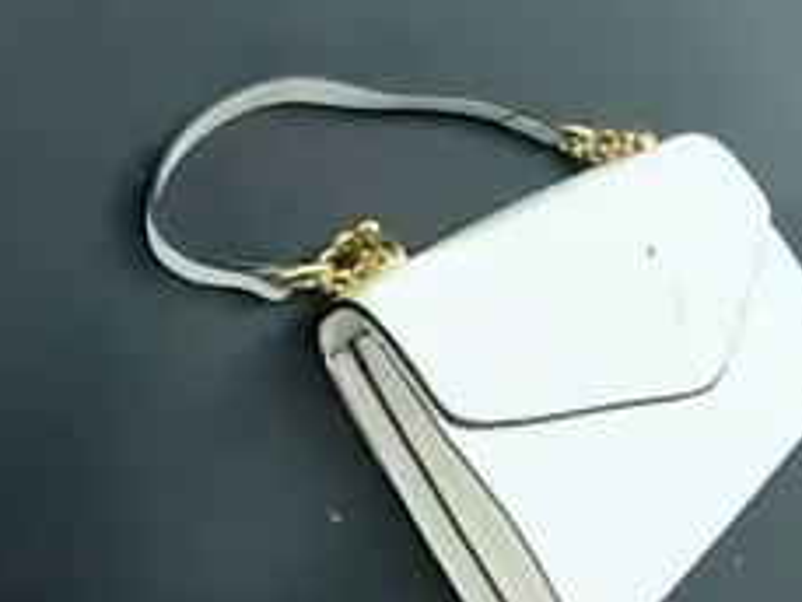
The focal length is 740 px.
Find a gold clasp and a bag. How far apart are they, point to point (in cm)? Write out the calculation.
Gold clasp: at (362, 250), depth: about 24.4 cm
Bag: at (572, 383), depth: about 22.6 cm
Gap in the image plane: about 8.0 cm
Depth gap = 24.4 - 22.6 = 1.8 cm
Total distance = sqrt(gap in the image plane^2 + depth gap^2) = sqrt(8.0^2 + 1.8^2) = 8.2 cm
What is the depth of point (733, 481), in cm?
25.0
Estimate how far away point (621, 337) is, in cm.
24.0
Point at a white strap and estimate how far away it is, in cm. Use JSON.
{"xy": [253, 278], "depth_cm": 24.2}
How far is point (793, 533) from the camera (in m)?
0.346
